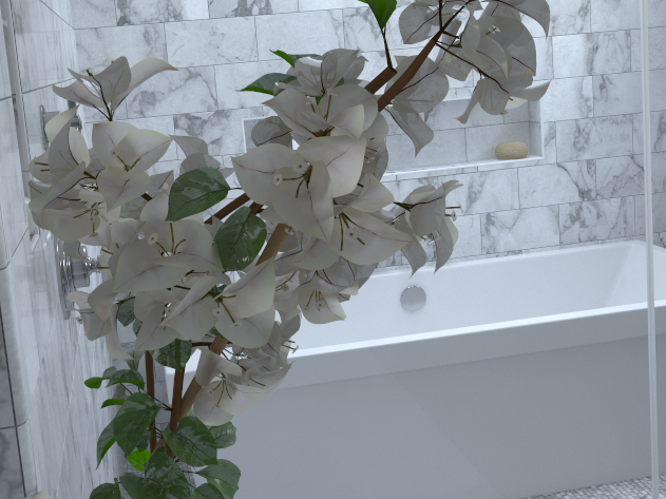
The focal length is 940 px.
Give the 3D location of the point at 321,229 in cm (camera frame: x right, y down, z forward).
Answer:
(-1, -1, 49)

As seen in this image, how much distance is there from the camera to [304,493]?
4119mm

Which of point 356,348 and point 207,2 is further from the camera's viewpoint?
point 207,2

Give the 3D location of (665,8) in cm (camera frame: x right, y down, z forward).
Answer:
(182, -132, 516)

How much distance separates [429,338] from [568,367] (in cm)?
60

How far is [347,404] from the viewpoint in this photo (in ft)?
13.7

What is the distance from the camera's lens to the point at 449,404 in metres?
4.07

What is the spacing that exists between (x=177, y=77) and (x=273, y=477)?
2.48m

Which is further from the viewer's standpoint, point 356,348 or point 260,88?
point 356,348

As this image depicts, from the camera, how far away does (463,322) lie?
4.81 meters

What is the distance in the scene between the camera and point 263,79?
0.57 metres

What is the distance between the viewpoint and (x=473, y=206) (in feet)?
16.5

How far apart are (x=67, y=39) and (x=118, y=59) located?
490 centimetres

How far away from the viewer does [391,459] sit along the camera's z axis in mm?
4056

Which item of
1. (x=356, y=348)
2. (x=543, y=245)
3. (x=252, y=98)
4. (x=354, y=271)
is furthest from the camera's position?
(x=252, y=98)

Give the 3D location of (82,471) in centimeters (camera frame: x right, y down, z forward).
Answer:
(-99, 87, 370)

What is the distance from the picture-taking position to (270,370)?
68cm

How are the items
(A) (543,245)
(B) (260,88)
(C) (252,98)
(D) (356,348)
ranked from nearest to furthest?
(B) (260,88) → (D) (356,348) → (A) (543,245) → (C) (252,98)

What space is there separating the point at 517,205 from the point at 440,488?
5.51 ft

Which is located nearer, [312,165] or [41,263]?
[312,165]

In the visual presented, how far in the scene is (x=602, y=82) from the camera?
510 centimetres

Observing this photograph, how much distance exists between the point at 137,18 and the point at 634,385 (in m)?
3.50

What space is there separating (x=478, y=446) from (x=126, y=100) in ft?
9.56
